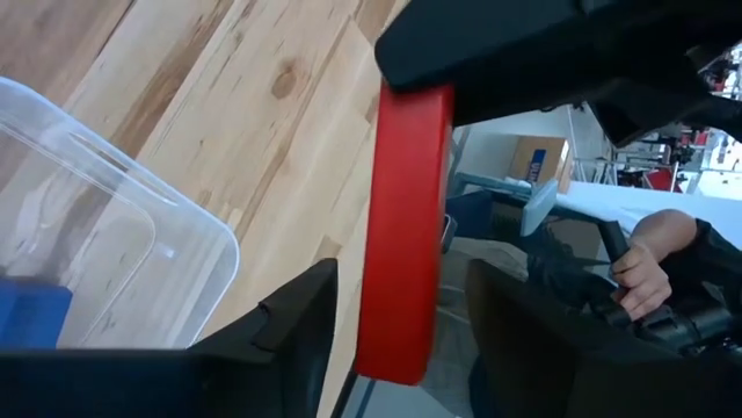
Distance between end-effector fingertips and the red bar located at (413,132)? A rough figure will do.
4 centimetres.
